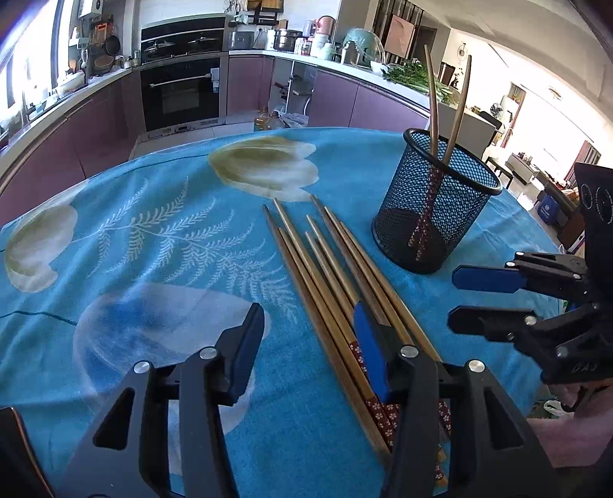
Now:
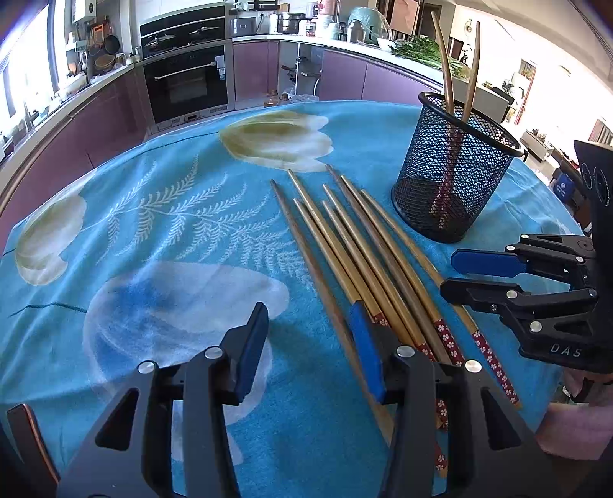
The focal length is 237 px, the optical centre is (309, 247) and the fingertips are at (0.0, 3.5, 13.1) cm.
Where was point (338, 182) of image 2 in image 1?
[321, 213]
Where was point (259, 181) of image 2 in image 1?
[246, 208]
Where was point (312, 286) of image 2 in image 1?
[292, 314]
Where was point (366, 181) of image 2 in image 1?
[348, 213]
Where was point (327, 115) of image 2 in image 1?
[315, 143]
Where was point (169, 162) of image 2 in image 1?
[160, 182]
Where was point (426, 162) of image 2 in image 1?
[407, 195]
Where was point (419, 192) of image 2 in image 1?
[399, 224]
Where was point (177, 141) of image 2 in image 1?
[169, 160]
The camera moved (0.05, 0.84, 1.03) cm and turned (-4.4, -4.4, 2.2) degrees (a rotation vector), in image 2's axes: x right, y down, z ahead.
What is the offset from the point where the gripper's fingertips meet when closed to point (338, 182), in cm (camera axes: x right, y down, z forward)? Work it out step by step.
Same point in image 1: (321, 213)
Lens distortion: too large to triangulate
Depth ≈ 20.3 cm
Right of the camera ≈ 2.6 cm
Down from the camera ≈ -5.8 cm
Offset = (right, down, depth) − fingertips = (2.6, -5.8, 20.3) − (0.0, 3.5, 13.1) = (2.6, -9.3, 7.2) cm
Between the fingers? no
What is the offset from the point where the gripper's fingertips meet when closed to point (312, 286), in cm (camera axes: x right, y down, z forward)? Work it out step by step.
Same point in image 1: (292, 314)
Lens distortion: small
With the camera's turn undone = (292, 314) rotated by (4.4, 4.4, -2.2) degrees = (313, 295)
Parallax in y = 295 − 286 = 9 px, too small to triangulate
Depth ≈ 14.3 cm
Right of the camera = (x − centre x) × depth ÷ focal length = (312 − 309) × 14.3 ÷ 237 = 0.2 cm
Down from the camera = (y − centre y) × depth ÷ focal length = (286 − 247) × 14.3 ÷ 237 = 2.4 cm
Offset = (right, down, depth) − fingertips = (0.2, 2.4, 14.3) − (0.0, 3.5, 13.1) = (0.2, -1.1, 1.2) cm
Between the fingers? maybe
